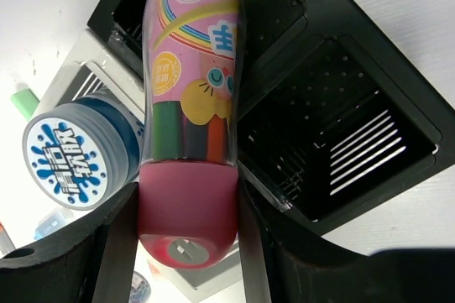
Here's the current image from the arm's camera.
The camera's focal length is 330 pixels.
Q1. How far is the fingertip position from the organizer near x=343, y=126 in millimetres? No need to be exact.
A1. 172 millimetres

